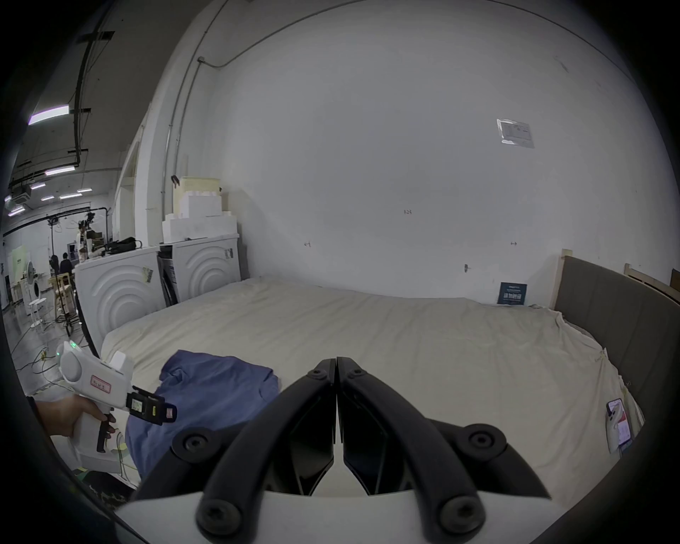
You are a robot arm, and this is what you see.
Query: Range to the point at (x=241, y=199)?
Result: 1.52 m
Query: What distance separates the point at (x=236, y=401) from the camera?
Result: 0.37 m
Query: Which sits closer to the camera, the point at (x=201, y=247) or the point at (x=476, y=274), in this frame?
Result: the point at (x=476, y=274)
